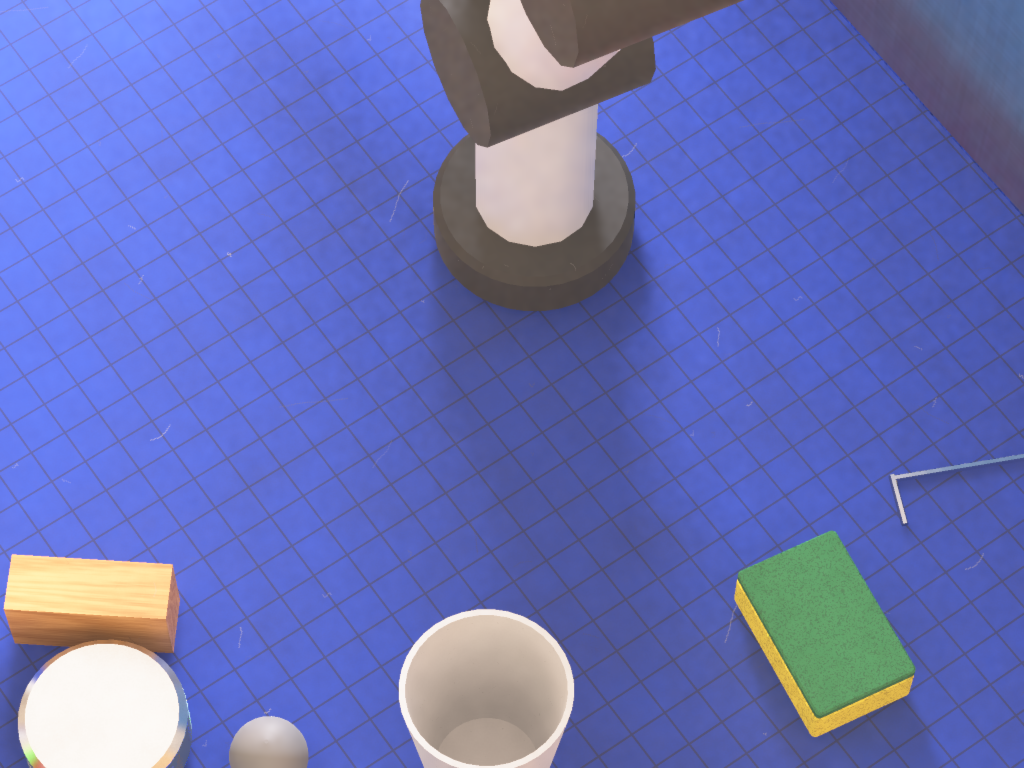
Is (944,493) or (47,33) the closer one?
(944,493)

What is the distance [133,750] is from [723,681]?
0.996 feet

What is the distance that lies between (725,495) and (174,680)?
309mm

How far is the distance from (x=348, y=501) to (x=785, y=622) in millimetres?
242

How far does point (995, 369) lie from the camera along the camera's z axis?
1.774m

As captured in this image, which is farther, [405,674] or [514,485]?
[514,485]

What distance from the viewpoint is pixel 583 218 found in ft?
5.807

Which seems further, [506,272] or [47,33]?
[47,33]

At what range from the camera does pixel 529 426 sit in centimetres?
175.7

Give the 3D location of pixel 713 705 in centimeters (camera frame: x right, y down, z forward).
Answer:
(10.3, 16.5, 168.2)

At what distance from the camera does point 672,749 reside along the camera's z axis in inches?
65.79

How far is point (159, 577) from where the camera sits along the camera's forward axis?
166.7cm

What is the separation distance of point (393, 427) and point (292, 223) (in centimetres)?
13.9

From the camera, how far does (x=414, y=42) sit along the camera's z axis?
1872mm

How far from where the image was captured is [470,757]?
1664 millimetres

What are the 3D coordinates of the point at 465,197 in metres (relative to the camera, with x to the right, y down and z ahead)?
(-0.025, -0.101, 1.783)

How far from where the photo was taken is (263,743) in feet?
5.345
